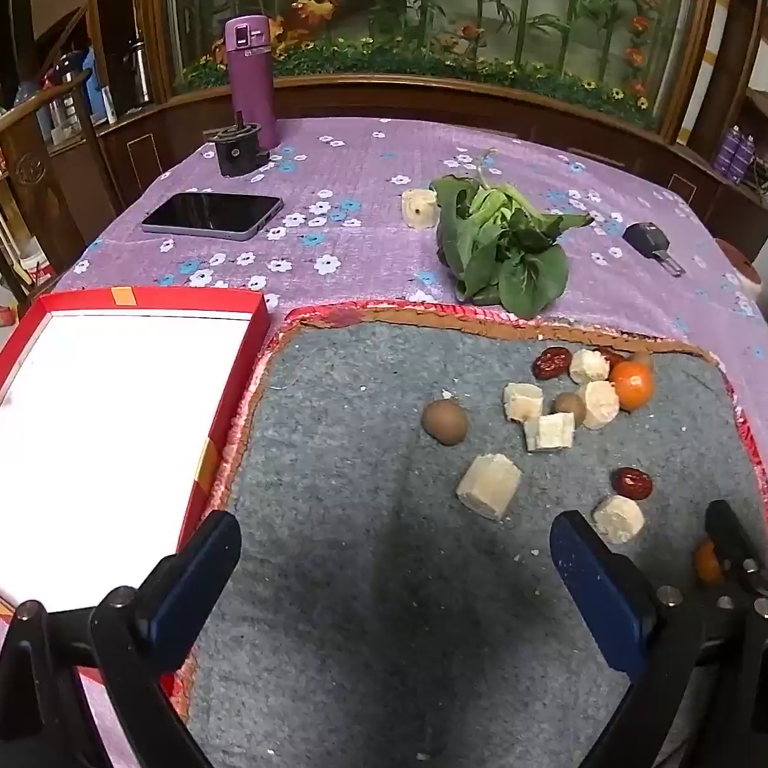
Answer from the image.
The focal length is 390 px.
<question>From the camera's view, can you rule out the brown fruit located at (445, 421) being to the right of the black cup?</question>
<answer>no</answer>
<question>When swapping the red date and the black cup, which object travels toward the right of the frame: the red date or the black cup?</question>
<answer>the black cup</answer>
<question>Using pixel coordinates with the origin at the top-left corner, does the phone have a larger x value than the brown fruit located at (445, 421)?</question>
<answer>no</answer>
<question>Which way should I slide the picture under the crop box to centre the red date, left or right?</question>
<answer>left</answer>
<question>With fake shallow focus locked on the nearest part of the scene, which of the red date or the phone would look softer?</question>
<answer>the phone</answer>
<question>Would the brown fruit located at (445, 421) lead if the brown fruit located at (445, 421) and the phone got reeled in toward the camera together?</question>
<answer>yes</answer>
